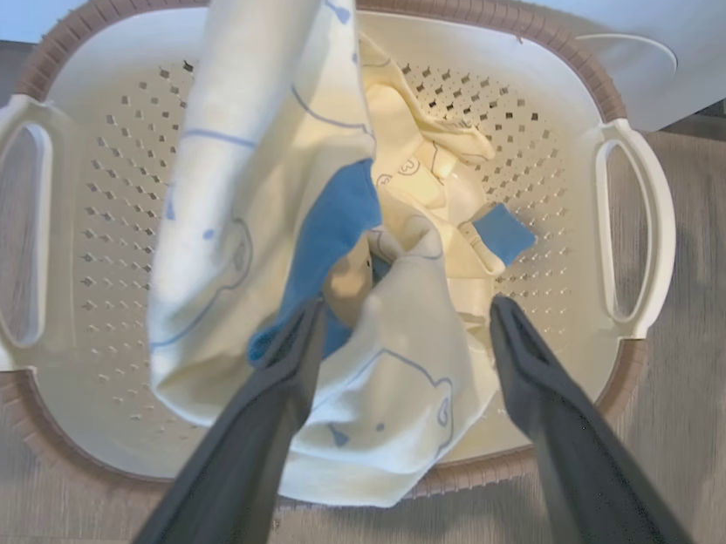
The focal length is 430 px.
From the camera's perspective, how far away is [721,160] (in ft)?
1.245

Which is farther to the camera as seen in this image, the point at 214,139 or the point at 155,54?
the point at 155,54

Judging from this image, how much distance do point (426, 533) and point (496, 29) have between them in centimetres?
36.3

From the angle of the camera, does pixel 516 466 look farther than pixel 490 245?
No

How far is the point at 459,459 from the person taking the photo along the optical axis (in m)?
0.215

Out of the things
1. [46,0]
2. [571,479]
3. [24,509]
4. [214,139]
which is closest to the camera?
[571,479]

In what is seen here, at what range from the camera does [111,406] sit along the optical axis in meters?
0.240

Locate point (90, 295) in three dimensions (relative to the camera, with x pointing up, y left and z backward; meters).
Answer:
(-0.012, 0.149, -0.251)

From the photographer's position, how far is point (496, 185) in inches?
12.26

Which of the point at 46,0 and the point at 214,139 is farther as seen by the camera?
the point at 46,0

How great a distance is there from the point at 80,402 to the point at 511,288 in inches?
10.42

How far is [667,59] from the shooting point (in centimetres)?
22.9

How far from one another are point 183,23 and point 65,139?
0.264ft

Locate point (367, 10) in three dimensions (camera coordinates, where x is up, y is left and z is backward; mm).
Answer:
(127, -2, -200)

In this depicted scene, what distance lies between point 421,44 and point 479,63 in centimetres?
3.5

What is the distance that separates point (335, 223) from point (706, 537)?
472 millimetres

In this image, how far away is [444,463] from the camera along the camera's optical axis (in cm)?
21.4

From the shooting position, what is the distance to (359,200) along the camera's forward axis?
15.9 cm

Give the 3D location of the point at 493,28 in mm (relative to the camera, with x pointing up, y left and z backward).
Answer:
(125, -66, -205)

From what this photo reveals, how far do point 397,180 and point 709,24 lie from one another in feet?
0.706

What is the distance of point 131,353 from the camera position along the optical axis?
28.4 centimetres

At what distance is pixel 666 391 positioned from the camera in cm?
36.9

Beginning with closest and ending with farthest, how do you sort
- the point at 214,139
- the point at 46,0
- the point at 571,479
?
1. the point at 571,479
2. the point at 214,139
3. the point at 46,0
